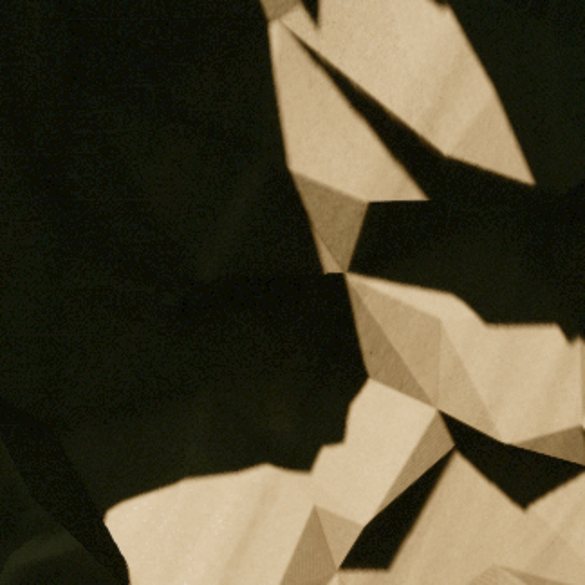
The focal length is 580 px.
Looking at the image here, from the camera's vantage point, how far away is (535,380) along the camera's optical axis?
344 centimetres

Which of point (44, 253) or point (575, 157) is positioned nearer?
point (575, 157)

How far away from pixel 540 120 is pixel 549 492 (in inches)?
92.7

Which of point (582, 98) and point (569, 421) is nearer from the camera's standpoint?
point (582, 98)

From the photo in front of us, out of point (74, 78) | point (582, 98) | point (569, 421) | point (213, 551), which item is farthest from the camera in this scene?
point (74, 78)

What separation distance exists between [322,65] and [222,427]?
2.28 meters

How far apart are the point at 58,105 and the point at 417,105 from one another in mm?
2297

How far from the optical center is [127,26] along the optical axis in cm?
353

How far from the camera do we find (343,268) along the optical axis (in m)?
3.58

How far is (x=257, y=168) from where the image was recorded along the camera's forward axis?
3387 mm

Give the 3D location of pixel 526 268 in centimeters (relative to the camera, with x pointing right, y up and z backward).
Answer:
(145, 14, -352)

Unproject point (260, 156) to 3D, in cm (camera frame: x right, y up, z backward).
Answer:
(-15, 70, -339)

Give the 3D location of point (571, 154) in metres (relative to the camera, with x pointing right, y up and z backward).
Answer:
(1.49, 0.71, -3.12)

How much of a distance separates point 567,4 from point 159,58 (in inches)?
84.0

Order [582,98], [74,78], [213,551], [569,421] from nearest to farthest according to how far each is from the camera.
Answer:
[582,98] → [569,421] → [213,551] → [74,78]

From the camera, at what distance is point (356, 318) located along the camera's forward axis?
370 centimetres

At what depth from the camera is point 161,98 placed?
3.63m

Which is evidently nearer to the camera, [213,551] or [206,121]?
[206,121]

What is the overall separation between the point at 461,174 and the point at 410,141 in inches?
12.4

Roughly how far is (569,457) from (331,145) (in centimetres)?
247

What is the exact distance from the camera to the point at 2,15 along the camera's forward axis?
4187 mm

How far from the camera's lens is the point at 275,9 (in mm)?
3302

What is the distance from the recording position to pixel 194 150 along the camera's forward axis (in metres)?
3.58
